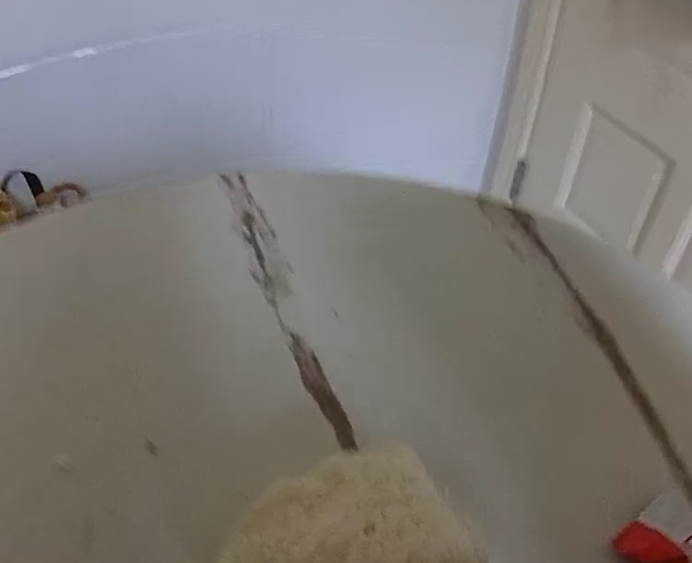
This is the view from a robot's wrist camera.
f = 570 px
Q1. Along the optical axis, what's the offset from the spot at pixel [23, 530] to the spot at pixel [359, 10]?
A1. 814mm.

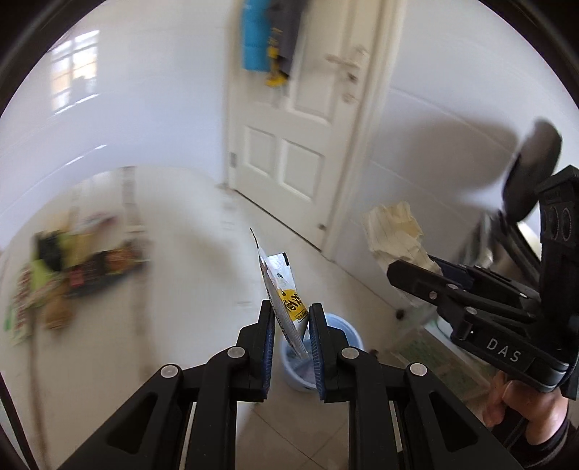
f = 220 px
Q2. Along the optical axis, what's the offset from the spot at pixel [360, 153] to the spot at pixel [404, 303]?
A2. 189mm.

